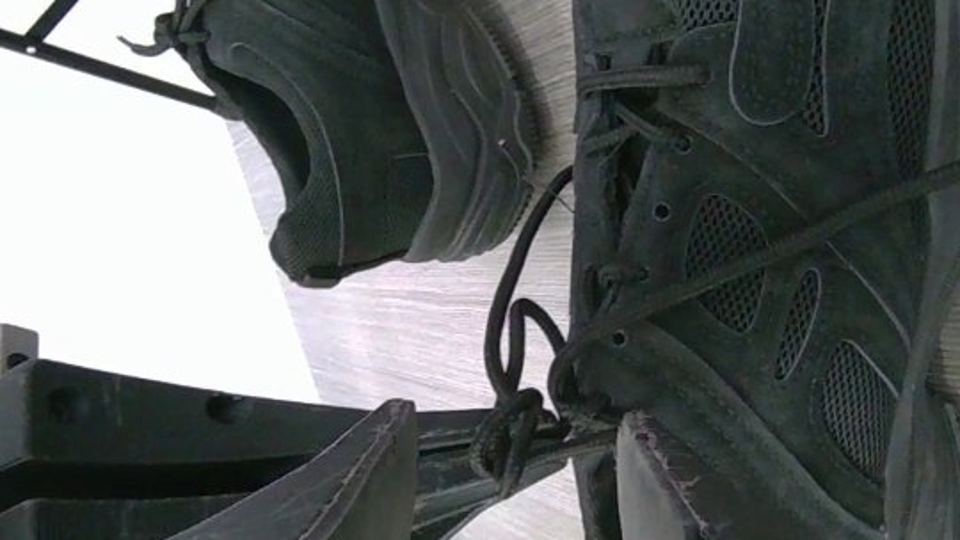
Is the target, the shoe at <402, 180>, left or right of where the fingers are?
Left
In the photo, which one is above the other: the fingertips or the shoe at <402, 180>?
The shoe at <402, 180>
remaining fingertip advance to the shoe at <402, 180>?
Approx. 15.9 centimeters
